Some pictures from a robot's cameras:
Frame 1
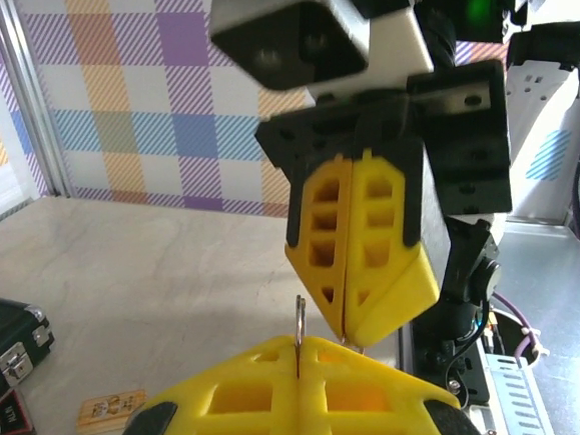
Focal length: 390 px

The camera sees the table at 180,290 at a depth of 21.4 inches.
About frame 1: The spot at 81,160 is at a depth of 33.7 inches.
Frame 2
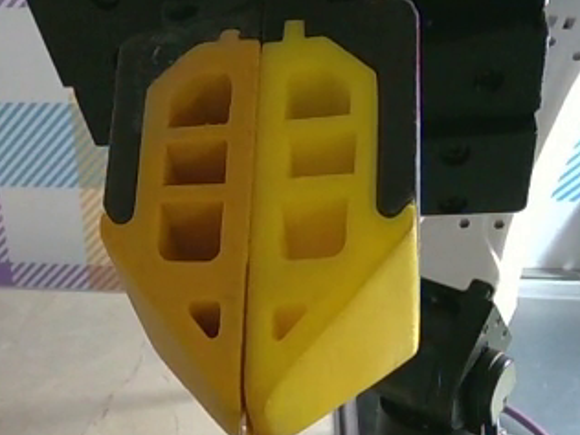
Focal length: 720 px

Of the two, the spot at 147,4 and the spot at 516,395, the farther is the spot at 516,395.
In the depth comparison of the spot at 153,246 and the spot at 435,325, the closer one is the spot at 153,246.
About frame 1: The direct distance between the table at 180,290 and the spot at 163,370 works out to 5.3 inches.
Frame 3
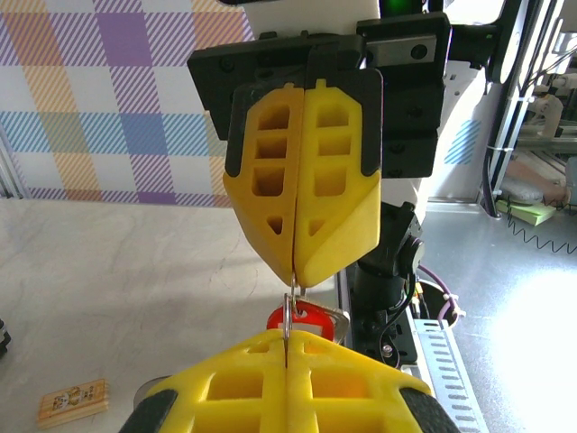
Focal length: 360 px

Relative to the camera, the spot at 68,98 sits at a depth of 27.7 inches.
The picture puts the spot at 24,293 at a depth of 19.4 inches.
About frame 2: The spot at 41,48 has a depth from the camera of 26.9 inches.
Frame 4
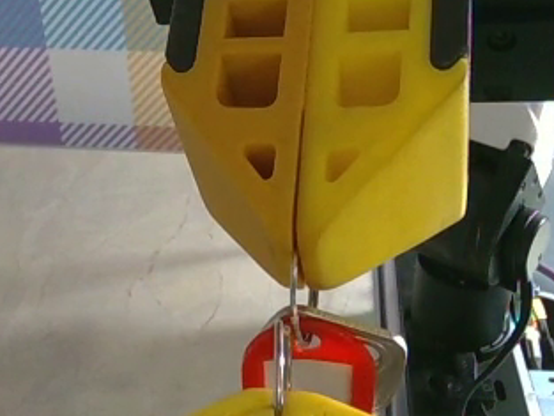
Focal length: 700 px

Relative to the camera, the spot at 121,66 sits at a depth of 29.2 inches.
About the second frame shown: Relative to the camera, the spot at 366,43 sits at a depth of 4.9 inches.
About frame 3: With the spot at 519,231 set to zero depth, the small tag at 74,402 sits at -10.9 inches.
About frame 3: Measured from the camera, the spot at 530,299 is 18.8 inches away.
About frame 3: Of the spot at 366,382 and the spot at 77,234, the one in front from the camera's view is the spot at 366,382.
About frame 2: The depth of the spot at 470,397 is 15.2 inches.
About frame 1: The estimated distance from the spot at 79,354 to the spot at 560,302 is 23.4 inches.
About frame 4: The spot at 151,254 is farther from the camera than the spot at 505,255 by 6.7 inches.
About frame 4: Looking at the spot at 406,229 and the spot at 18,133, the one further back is the spot at 18,133.
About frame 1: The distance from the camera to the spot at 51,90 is 31.1 inches.
